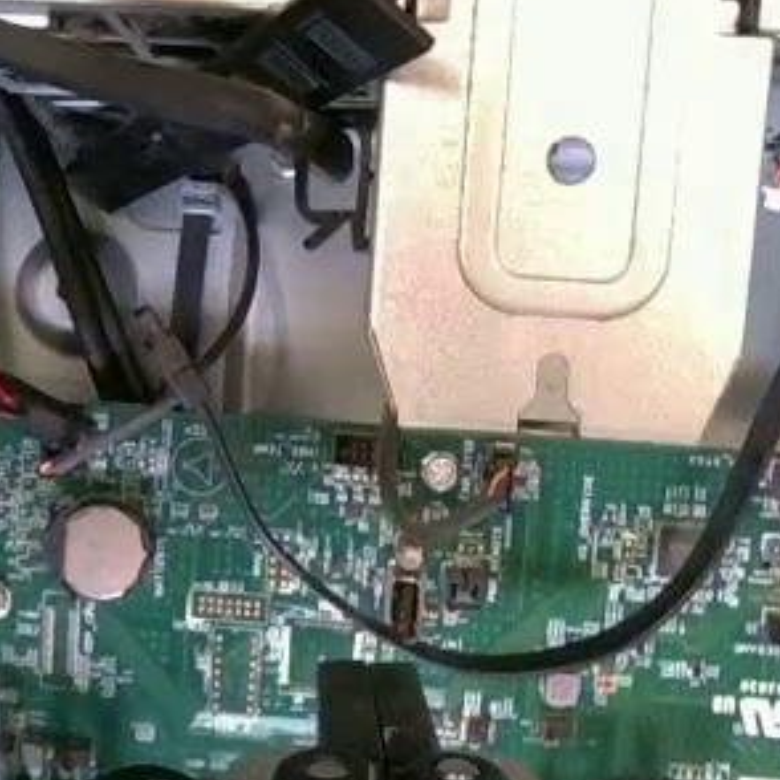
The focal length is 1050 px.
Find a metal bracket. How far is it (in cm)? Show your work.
Location: (569, 157)
Endpoints: (389, 89), (762, 111)
Size in the image = sqrt((762 - 389)^2 + (111 - 89)^2) = 374 px
Real size ≈ 4.8 cm
Distance from the camera = focal length * real size / size in the image = 1050 * 4.8 / 374 = 13.5 cm
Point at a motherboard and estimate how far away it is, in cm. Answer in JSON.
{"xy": [115, 624], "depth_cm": 23.0}
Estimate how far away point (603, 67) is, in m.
0.133
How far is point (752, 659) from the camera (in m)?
0.220
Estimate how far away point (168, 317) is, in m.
0.242
